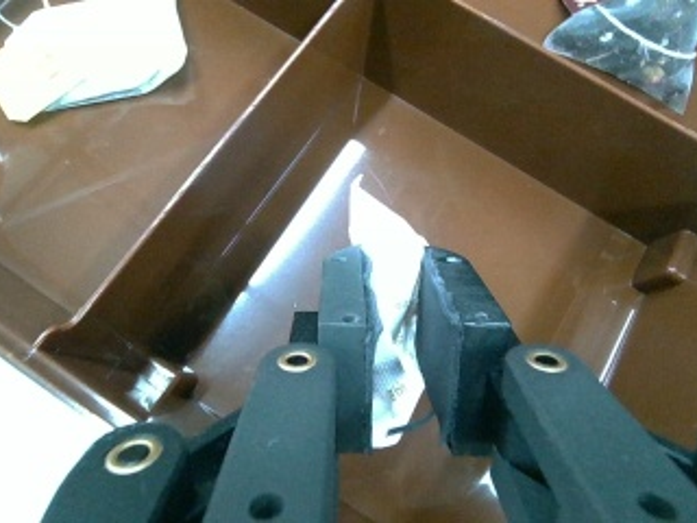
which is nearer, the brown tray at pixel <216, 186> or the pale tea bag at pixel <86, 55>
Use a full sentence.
In this photo, of the brown tray at pixel <216, 186> and the pale tea bag at pixel <86, 55>, the one closer to the camera is the brown tray.
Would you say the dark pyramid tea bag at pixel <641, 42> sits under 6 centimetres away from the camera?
No
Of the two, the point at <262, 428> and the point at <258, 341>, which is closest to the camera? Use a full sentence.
Measured from the camera, the closer of the point at <262, 428> and the point at <258, 341> is the point at <262, 428>.
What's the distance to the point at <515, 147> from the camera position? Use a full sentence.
The point at <515, 147> appears at a camera distance of 15.6 centimetres.
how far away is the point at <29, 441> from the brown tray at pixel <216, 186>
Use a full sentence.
Between the brown tray at pixel <216, 186> and the point at <29, 441>, the distance is 9.4 centimetres.
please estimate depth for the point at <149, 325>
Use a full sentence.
The range from the camera to the point at <149, 325> is 12.7 centimetres.
